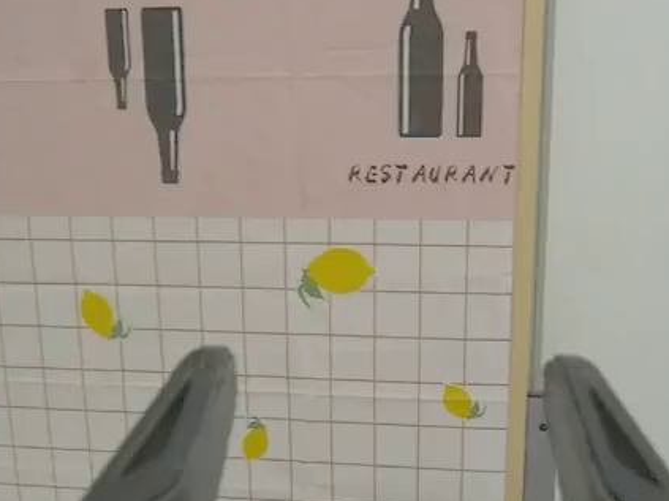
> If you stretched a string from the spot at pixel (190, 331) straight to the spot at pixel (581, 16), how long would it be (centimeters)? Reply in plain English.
The direct distance between the spot at pixel (190, 331) and the spot at pixel (581, 16) works out to 61.0 cm.
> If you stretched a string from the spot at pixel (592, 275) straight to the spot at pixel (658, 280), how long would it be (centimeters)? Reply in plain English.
The direct distance between the spot at pixel (592, 275) and the spot at pixel (658, 280) works out to 8.4 cm.
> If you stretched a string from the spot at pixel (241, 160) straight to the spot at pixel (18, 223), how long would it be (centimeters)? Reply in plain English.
The direct distance between the spot at pixel (241, 160) and the spot at pixel (18, 223) works out to 27.7 cm.
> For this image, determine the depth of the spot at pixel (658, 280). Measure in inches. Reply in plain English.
The range from the camera to the spot at pixel (658, 280) is 39.2 in.
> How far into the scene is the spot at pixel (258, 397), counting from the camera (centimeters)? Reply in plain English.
The depth of the spot at pixel (258, 397) is 89.6 cm.
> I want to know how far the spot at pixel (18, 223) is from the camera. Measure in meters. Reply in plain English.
The spot at pixel (18, 223) has a depth from the camera of 0.918 m.
